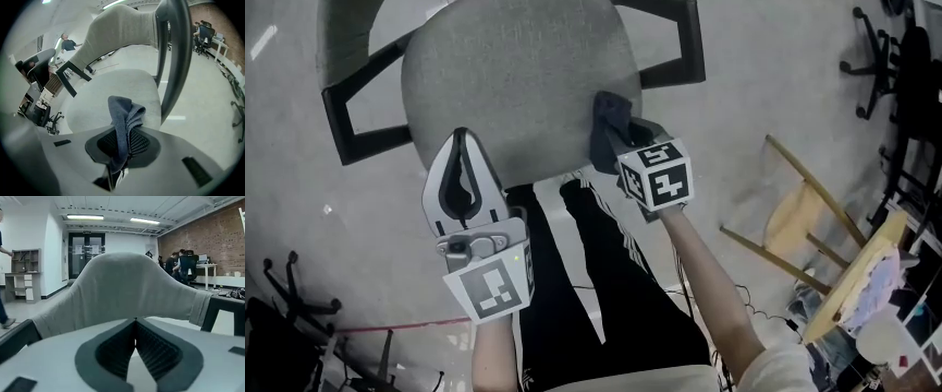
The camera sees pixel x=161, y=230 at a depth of 4.19 m.
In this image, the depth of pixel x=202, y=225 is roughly 2.52 m.
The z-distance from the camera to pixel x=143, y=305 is 0.40 m.
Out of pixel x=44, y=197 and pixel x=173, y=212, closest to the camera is pixel x=44, y=197.
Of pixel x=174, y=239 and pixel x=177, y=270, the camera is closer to pixel x=177, y=270.
